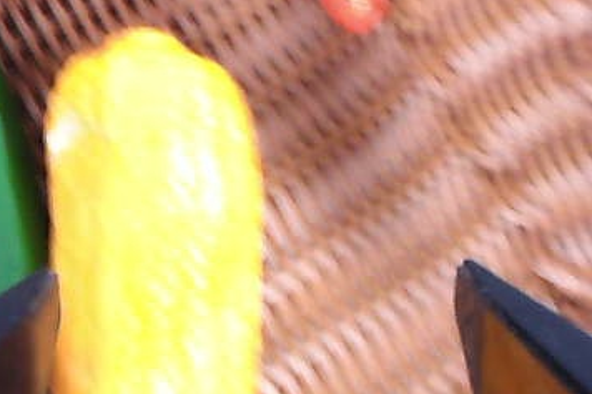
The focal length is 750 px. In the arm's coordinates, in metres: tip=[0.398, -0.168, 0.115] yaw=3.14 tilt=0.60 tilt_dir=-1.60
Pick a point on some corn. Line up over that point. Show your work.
Corn: pixel (157, 251)
Spot straight below the gripper: (262, 287)
Offset right in the image ≈ -0.022 m
Offset up in the image ≈ 0.007 m
Image right, in the arm's axes = (cos(yaw), sin(yaw)) = (cos(3.14), sin(3.14)) = (-1.000, 0.002)
Image up, in the arm's axes = (-sin(yaw), cos(yaw)) = (-0.002, -1.000)
Move = offset right * image right + offset up * image up = -0.022 * (-1.000, 0.002) + 0.007 * (-0.002, -1.000) = (0.022, -0.007) m
New position = tip + move = (0.398, -0.168) + (0.022, -0.007) = (0.420, -0.175) m
Distance to move = sqrt(0.022^2 + (-0.007)^2) = 0.023 m
Already lined up (within 0.02 m)? 0.023 >= 0.02, so no
